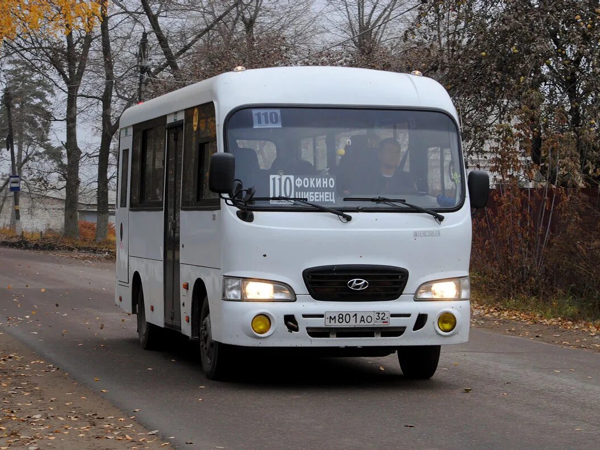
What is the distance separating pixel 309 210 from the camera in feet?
29.5

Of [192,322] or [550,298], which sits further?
[550,298]

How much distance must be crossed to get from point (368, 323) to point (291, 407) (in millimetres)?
1086

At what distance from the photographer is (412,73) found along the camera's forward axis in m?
10.4

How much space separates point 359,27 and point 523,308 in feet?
112

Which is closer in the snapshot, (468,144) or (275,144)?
(275,144)

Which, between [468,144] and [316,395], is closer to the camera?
[316,395]

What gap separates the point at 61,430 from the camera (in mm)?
7405

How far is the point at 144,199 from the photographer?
12.3m

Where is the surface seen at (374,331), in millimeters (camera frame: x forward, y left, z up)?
(8974, -622, -882)

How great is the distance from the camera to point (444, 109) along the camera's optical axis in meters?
9.73

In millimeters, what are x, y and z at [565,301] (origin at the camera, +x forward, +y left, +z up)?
(16594, -4084, -1181)

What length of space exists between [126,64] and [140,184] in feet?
91.0

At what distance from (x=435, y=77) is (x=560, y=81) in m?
3.10

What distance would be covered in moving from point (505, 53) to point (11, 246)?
100 ft

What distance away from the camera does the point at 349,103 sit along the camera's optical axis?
376 inches

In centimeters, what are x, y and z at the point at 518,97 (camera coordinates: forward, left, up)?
(2106, -427, 249)

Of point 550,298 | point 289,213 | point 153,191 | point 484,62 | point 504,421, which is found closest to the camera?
point 504,421

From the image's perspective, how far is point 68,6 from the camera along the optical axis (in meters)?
17.2

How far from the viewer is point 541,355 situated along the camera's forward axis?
12.1 metres

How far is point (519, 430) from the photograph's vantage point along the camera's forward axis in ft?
23.9

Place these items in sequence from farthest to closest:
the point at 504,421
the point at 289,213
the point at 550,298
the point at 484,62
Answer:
the point at 484,62
the point at 550,298
the point at 289,213
the point at 504,421

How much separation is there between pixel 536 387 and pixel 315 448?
11.1 feet
